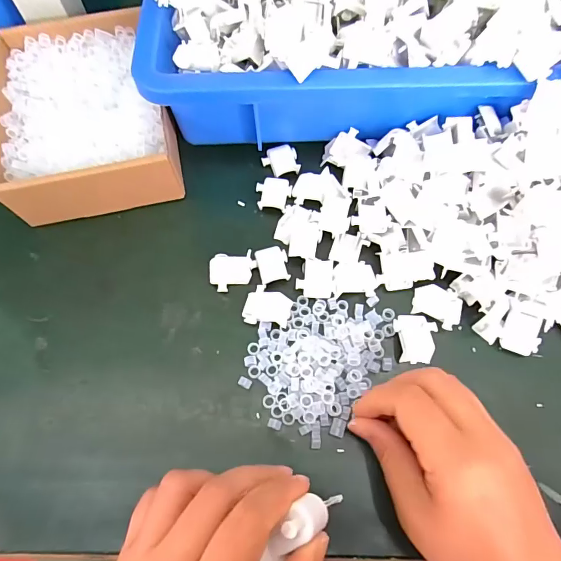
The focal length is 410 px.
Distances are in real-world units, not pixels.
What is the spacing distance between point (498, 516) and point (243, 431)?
150 millimetres

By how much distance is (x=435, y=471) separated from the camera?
208 millimetres

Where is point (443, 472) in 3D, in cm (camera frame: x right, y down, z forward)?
(8.1, 9.6, 20.6)

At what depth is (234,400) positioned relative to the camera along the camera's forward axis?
28.2 cm

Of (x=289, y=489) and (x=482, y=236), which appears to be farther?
(x=482, y=236)

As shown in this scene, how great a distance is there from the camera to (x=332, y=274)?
0.305 metres

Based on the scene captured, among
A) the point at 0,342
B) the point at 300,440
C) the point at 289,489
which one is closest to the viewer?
the point at 289,489

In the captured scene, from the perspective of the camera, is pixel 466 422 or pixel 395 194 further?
pixel 395 194

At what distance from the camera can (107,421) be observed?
275 mm

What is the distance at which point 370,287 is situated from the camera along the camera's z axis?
0.302 meters

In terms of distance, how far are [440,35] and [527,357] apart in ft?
0.769

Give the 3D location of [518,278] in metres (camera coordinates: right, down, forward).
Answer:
(0.169, -0.002, 0.293)

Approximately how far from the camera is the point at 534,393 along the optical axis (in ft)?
0.919

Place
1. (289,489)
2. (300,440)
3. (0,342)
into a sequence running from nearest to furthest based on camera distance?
1. (289,489)
2. (300,440)
3. (0,342)

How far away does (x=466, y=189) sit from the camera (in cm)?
29.9

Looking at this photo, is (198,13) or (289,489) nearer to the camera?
(289,489)

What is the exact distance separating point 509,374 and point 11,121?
16.81 inches

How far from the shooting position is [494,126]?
12.02 inches

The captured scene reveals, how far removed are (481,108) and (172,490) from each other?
32.6cm

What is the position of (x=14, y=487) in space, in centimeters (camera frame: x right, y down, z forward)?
(-16.7, 13.0, 25.9)

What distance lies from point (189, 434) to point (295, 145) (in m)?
0.245

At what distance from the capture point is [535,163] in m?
0.284

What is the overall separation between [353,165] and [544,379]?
209 mm
